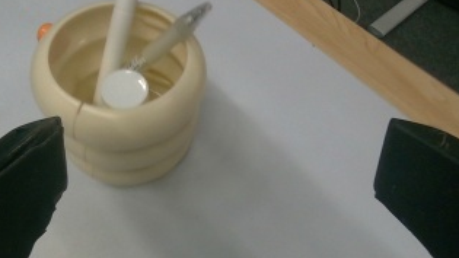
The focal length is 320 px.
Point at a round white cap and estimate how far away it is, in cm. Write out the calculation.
Position in the image: (124, 89)
Endpoints: (101, 89), (147, 89)
Size in pixels = 147 - 101 = 46 px
Real size ≈ 2.5 cm
Distance from the camera = focal length * real size / size in pixels = 320 * 2.5 / 46 = 17.4 cm
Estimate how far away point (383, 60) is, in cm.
36.2
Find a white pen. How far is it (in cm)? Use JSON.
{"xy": [127, 2], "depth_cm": 18.7}
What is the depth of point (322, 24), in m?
0.38
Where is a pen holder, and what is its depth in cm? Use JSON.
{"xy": [127, 145], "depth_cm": 16.8}
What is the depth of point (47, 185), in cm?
7.5
